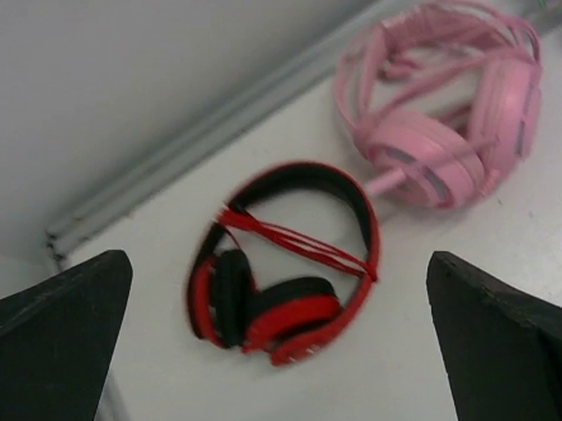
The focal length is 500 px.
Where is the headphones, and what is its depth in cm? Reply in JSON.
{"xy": [287, 320], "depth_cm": 40.1}
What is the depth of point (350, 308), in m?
0.417
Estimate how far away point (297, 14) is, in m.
0.547
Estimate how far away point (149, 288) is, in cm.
53.4
